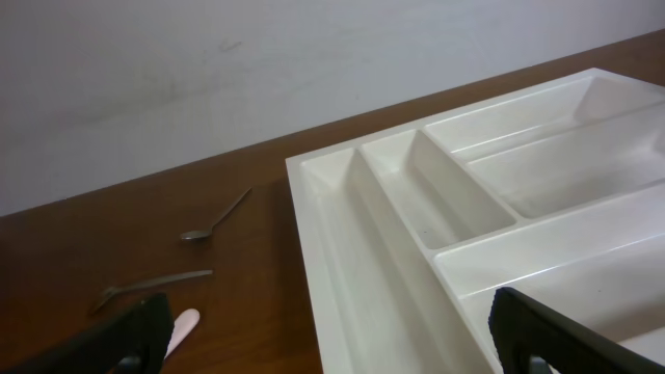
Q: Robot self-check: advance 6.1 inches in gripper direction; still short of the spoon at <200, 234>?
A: yep
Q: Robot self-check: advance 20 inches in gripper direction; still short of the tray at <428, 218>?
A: nope
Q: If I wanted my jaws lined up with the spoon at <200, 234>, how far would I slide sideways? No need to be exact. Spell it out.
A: left seven inches
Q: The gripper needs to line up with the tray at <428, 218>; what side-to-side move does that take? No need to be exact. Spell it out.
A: right four inches
